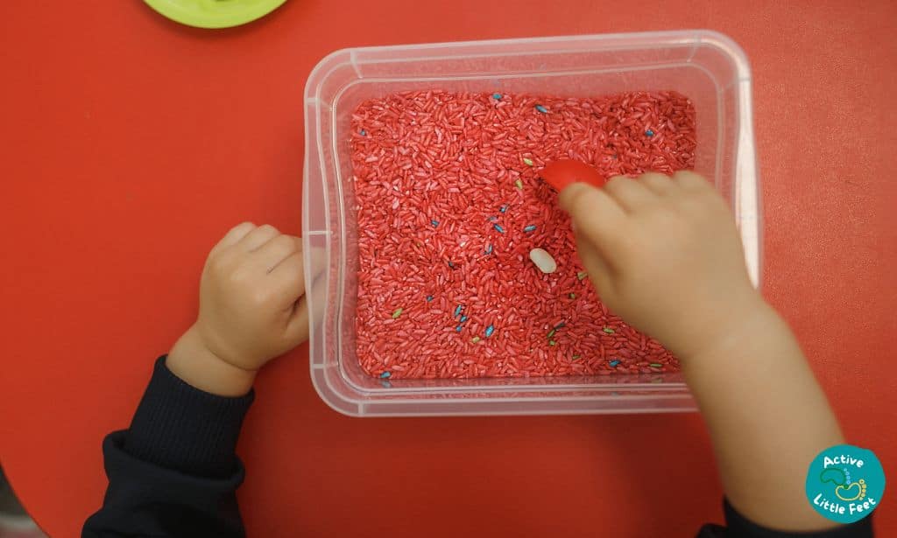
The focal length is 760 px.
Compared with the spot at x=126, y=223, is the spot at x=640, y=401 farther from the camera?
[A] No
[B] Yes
[A]
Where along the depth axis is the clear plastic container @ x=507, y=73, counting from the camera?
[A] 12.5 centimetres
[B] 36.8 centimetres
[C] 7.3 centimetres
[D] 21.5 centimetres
[B]
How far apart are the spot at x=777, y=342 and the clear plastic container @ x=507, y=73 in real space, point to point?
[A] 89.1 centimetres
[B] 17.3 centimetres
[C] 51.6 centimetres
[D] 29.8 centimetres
[B]
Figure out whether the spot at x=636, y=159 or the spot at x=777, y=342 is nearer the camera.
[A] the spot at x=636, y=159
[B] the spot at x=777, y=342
[B]
